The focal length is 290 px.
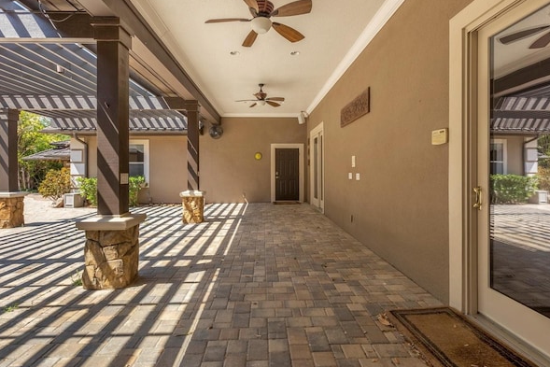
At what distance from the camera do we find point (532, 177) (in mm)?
1972

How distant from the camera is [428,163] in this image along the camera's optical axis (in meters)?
2.66

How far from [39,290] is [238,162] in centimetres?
713

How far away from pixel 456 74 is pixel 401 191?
1.32 m

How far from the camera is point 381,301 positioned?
2529mm

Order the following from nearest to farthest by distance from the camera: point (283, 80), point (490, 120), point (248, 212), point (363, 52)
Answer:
point (490, 120) → point (363, 52) → point (283, 80) → point (248, 212)

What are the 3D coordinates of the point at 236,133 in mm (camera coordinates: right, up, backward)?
(-1268, 1667, -9498)

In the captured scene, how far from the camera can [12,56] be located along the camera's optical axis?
163 inches

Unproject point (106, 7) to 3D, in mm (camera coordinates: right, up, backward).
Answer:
(-1551, 1628, -2610)

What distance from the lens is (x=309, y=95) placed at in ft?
24.2

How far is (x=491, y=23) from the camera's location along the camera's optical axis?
6.64 ft

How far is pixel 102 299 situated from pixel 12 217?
4.89 metres

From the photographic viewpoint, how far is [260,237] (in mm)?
4905

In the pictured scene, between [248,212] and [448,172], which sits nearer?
[448,172]

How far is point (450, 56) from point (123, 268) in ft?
11.2

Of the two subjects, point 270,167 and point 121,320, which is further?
point 270,167

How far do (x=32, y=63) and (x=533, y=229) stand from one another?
6.49 m

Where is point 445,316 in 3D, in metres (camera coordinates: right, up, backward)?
(1.28, -0.99, -2.23)

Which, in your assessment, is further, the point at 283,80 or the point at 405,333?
the point at 283,80

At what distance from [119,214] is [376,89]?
134 inches

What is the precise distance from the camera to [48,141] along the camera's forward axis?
18445 millimetres

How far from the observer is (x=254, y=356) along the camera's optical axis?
1.78 meters

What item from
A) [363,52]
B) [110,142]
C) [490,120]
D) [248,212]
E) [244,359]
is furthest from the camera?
[248,212]
